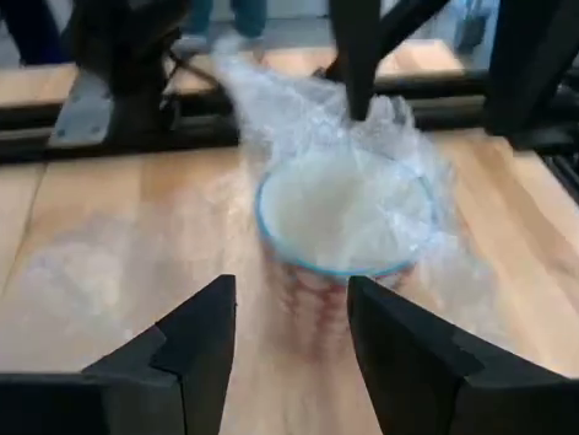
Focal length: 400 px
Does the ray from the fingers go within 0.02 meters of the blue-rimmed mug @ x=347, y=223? no
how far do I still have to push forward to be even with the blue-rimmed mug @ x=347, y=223 0.09 meters
